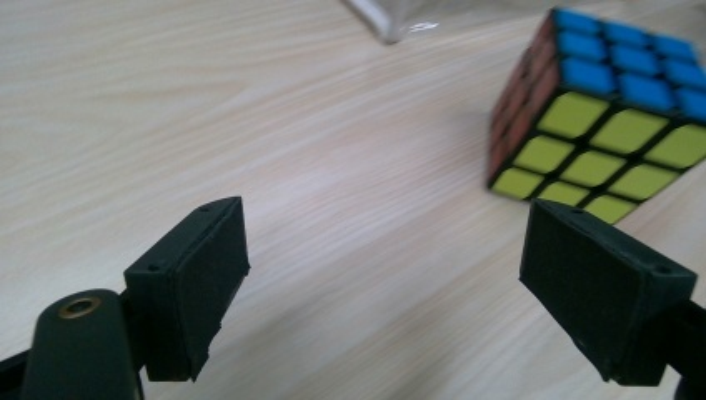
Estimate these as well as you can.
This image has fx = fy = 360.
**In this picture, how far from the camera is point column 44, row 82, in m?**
Its depth is about 0.161 m.

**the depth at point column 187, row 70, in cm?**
Looks like 17.9 cm.

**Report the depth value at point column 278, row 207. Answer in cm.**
Close to 13.9 cm.

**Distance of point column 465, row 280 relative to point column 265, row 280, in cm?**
About 7.0 cm, straight-line.

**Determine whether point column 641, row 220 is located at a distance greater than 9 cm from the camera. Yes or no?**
yes

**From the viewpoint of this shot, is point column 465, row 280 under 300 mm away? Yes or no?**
yes

